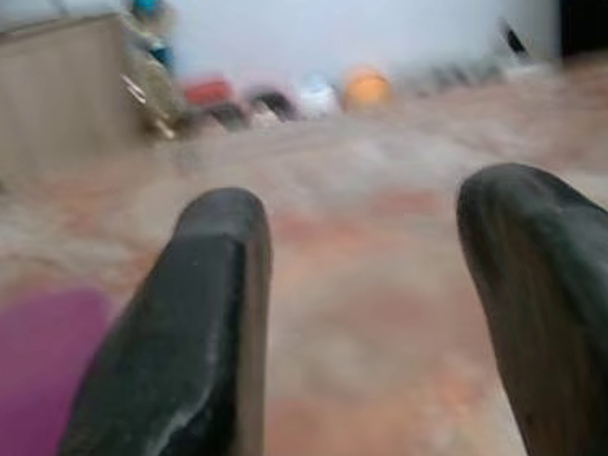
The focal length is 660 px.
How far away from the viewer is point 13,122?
92.3 centimetres

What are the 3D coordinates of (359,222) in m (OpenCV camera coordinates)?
(0.042, -0.004, 0.504)

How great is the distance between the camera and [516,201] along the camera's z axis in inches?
3.32

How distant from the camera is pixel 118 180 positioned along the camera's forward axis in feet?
2.45

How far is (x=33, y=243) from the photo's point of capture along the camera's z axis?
0.61 m

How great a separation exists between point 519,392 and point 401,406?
0.21 meters

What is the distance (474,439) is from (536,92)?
0.63 m

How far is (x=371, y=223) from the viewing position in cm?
49.7

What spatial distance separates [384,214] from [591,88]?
439 millimetres

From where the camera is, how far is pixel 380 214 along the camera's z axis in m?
0.51

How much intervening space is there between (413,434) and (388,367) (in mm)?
50

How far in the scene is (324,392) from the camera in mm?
312

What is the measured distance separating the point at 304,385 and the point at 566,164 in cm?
34.5

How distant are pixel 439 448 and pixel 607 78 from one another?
0.71 metres

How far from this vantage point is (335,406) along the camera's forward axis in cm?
30.0

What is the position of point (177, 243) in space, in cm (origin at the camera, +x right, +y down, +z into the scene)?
(-1.6, 0.2, 8.0)

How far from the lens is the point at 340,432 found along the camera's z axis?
283 millimetres

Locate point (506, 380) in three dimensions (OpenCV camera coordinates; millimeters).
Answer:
(29, 22, 93)
